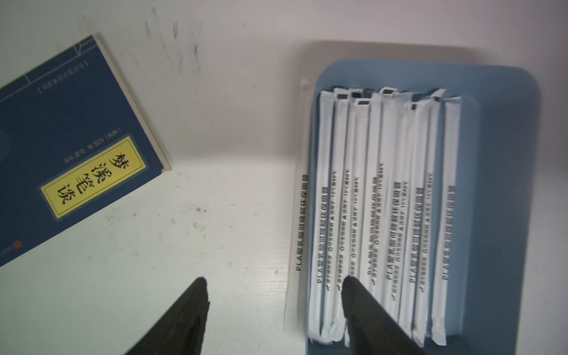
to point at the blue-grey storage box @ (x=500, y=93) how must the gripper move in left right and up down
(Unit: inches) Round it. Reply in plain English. The end effector points straight at the blue-grey storage box @ (x=500, y=93) after shifting 8 inches right and 3 inches up.
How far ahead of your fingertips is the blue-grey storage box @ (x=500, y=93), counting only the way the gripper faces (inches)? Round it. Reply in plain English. The along-axis distance from the fingertips to the blue-grey storage box @ (x=500, y=93) works out to 6 inches.
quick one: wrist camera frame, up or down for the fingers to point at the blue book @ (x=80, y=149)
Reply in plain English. In my own camera frame, to point at the blue book @ (x=80, y=149) I have to go up.
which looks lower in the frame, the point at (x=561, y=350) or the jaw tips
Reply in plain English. The point at (x=561, y=350) is lower in the frame.
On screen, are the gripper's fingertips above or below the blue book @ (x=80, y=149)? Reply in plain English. The gripper's fingertips appear below the blue book @ (x=80, y=149) in the picture.
